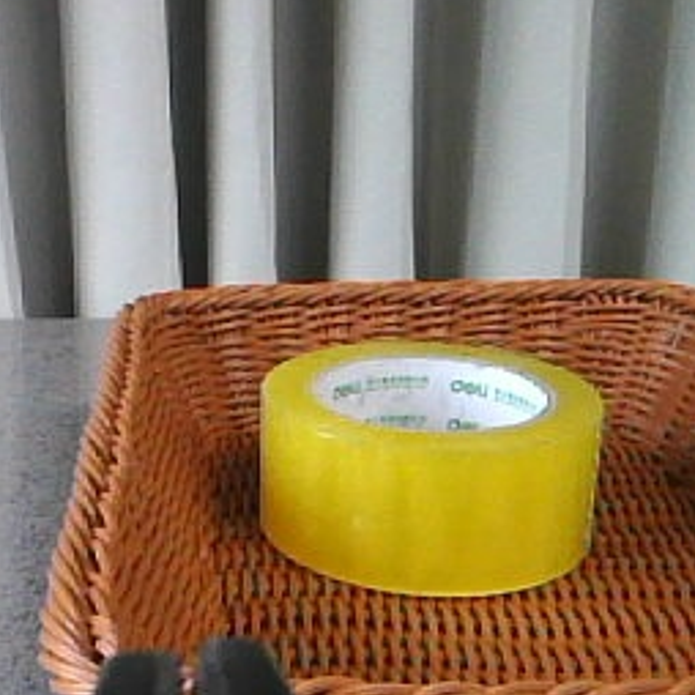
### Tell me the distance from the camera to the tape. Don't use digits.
forty centimetres

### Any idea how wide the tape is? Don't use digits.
eleven centimetres

